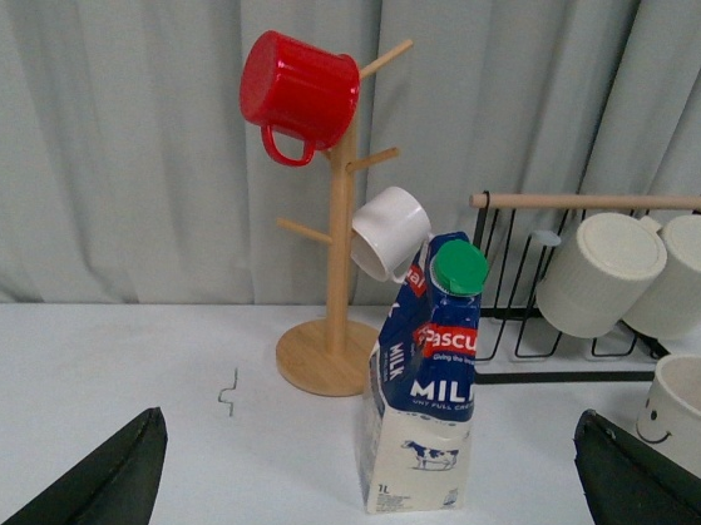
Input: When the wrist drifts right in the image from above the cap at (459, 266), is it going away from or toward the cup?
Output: Toward.
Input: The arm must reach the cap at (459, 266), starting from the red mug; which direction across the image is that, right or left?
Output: Right.
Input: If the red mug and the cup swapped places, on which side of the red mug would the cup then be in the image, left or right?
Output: Left.
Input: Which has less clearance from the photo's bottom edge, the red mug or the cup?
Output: The cup.
